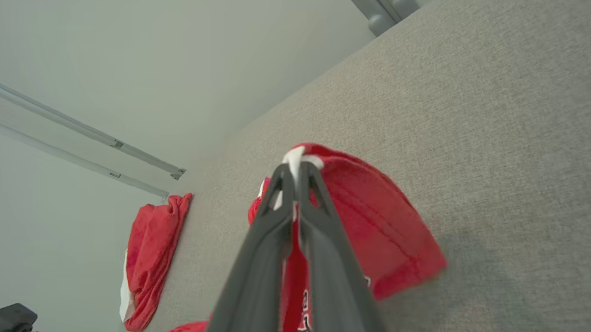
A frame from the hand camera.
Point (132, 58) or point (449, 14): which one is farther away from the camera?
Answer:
Point (132, 58).
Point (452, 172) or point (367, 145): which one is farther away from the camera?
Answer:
Point (367, 145).
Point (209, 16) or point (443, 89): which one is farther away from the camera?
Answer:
Point (209, 16).
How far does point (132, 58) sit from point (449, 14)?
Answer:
Roughly 27.7 in.
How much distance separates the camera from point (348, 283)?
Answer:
Roughly 2.5 in.
